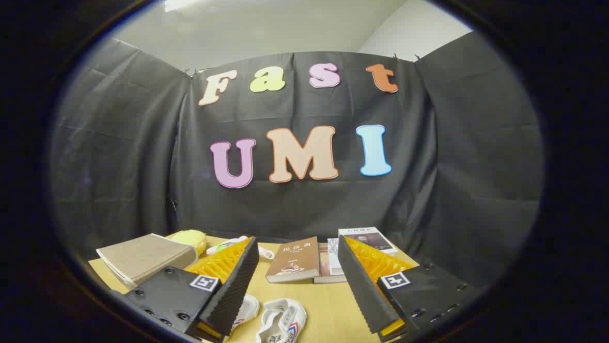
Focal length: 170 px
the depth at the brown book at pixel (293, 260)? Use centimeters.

48 centimeters

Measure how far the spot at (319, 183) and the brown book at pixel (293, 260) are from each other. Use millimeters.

525 millimeters

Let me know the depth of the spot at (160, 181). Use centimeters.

83 centimeters

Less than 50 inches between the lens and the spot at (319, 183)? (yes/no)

yes

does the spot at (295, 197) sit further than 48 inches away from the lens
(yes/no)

no

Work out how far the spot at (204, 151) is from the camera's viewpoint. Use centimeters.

99 centimeters

